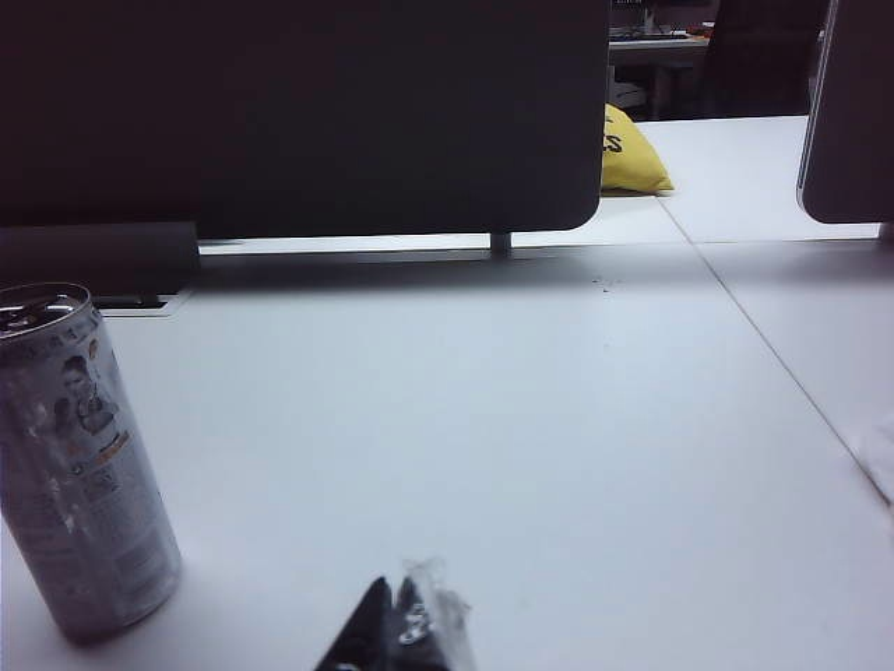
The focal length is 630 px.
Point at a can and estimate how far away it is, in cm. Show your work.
Pixel: (77, 460)
Edge pixels: (10, 288), (123, 630)
Size in the image = sqrt((123 - 10)^2 + (630 - 288)^2) = 360 px
Real size ≈ 15.3 cm
Distance from the camera = focal length * real size / size in the image = 630 * 15.3 / 360 = 26.8 cm
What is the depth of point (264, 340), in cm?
52.5
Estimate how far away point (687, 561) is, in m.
0.301
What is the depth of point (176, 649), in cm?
27.2
